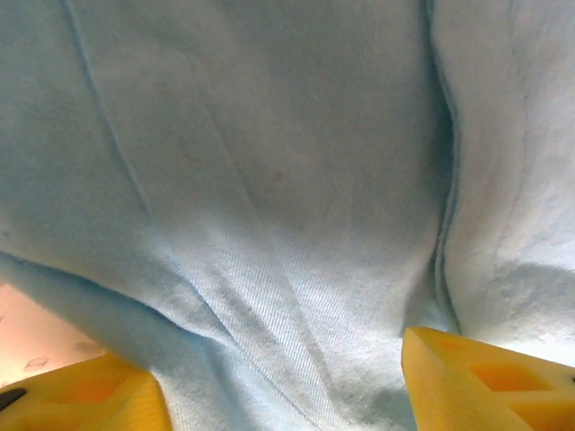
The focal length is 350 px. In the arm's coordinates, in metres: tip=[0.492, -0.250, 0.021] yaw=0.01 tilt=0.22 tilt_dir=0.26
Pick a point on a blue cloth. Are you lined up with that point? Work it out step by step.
Blue cloth: pixel (250, 189)
Where the gripper would land: (297, 344)
Gap right in the image ≈ -0.011 m
Gap up in the image ≈ 0.045 m
Image right, in the arm's axes = (cos(yaw), sin(yaw)) = (cos(0.01), sin(0.01)) = (1.000, 0.010)
Image up, in the arm's axes = (-sin(yaw), cos(yaw)) = (-0.010, 1.000)
Move = gap right * image right + gap up * image up = -0.011 * (1.000, 0.010) + 0.045 * (-0.010, 1.000) = (-0.011, 0.045) m
Goal = tip + move = (0.492, -0.250) + (-0.011, 0.045) = (0.481, -0.205) m
Distance to move = sqrt((-0.011)^2 + 0.045^2) = 0.046 m
Lined up (within 0.02 m)? 0.046 >= 0.02, so no
